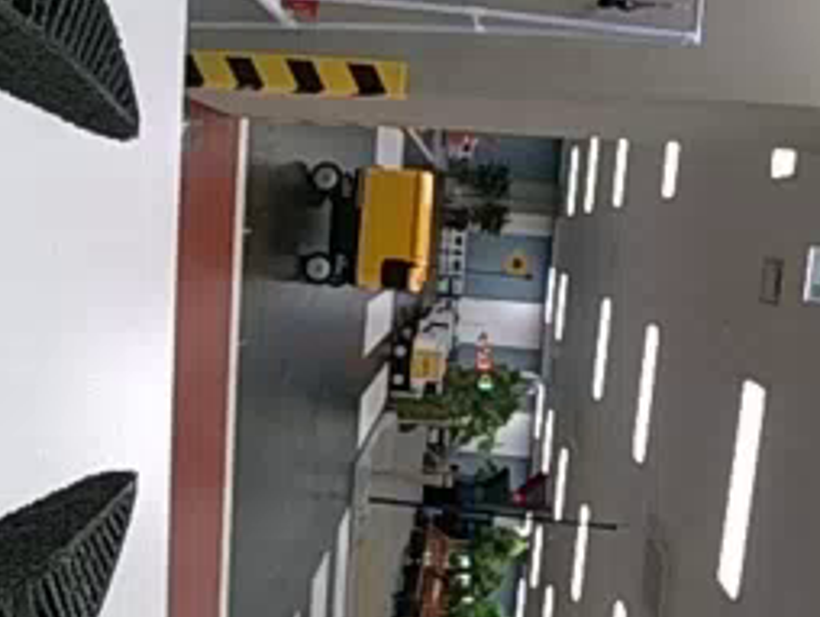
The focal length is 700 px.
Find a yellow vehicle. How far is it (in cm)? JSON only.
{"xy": [372, 256], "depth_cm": 418.2}
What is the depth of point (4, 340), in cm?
39.8
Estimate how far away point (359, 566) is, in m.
7.056
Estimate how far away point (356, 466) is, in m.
6.798
